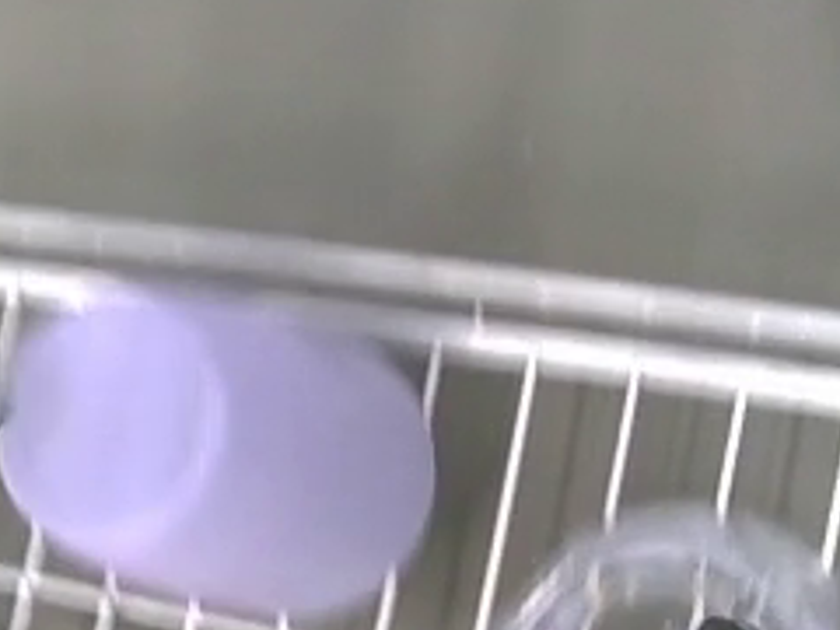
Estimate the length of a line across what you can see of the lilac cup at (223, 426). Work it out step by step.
Real size ≈ 6.6 cm
Endpoints: (184, 597), (251, 307)
Apparent size = √((251 − 184)² + (597 − 307)²) = 298 px
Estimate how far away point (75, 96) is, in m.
0.46
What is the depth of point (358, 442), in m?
0.32
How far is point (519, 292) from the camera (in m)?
0.40
